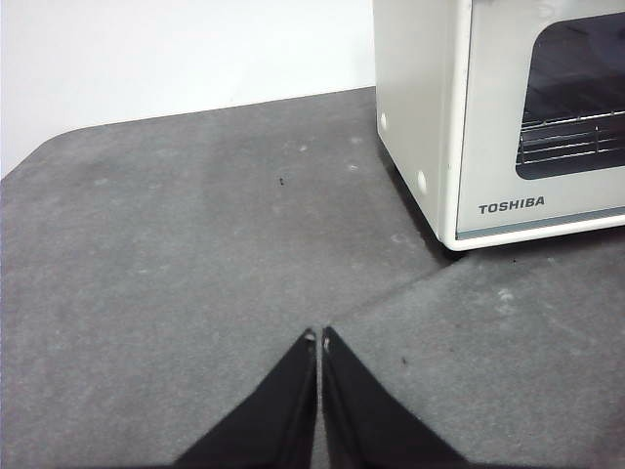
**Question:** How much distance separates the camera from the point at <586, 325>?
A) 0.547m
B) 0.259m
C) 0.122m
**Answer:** B)

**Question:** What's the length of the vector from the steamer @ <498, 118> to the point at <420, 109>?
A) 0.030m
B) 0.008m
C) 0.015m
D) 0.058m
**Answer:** D)

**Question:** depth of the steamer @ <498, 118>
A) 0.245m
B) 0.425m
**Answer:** A)

